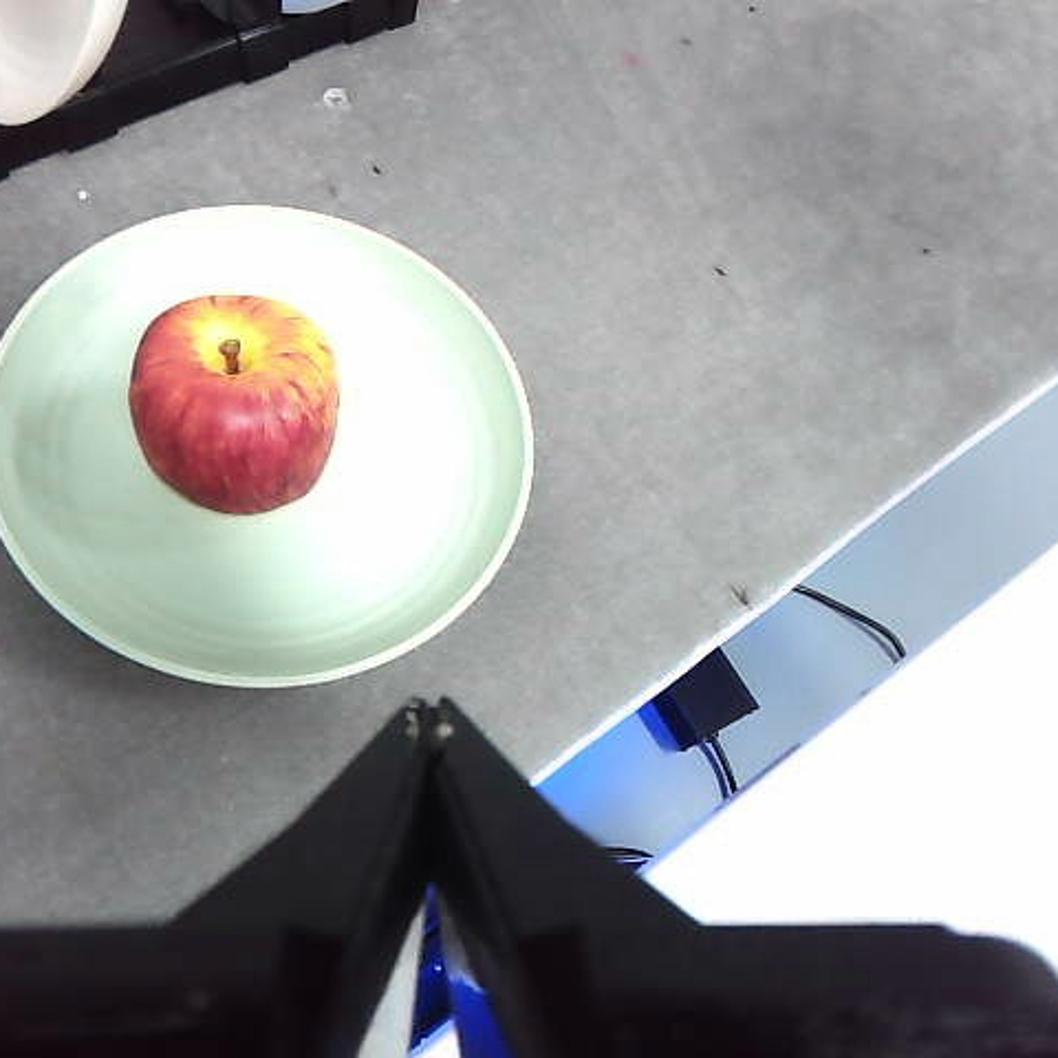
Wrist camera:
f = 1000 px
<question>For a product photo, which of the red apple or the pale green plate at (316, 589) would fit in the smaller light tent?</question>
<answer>the red apple</answer>
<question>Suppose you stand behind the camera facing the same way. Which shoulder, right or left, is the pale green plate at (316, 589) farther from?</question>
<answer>right</answer>
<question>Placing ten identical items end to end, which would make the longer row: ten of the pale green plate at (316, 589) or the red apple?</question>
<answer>the pale green plate</answer>
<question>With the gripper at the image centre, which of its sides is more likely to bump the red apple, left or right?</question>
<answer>left</answer>
